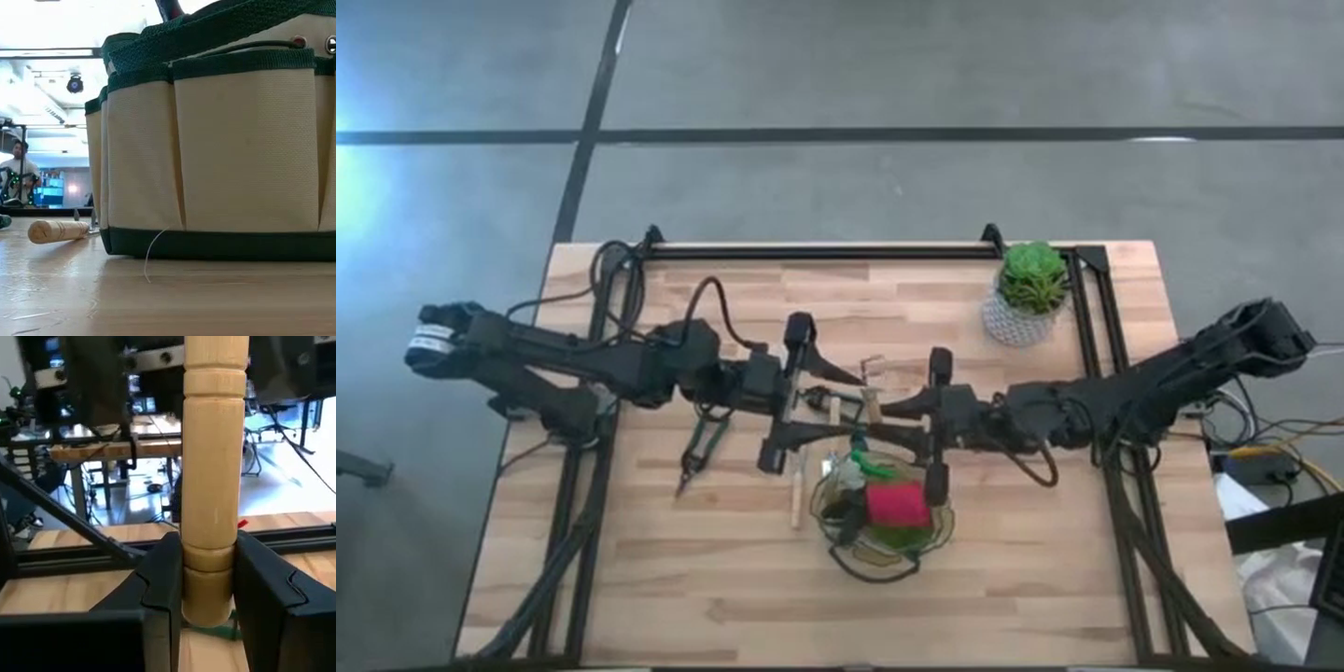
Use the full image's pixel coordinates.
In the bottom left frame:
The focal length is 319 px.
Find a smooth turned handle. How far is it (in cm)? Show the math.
Position in the image: (214, 467)
Edge pixels: (181, 472), (239, 474)
Apparent span = √((239 − 181)² + (474 − 472)²) = 58 px
Actual span ≈ 1.6 cm
Depth = focal length × actual span ÷ apparent span = 319 × 1.6 ÷ 58 = 8.8 cm
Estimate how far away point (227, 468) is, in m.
0.09
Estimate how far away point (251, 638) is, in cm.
7.8
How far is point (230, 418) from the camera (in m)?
0.08
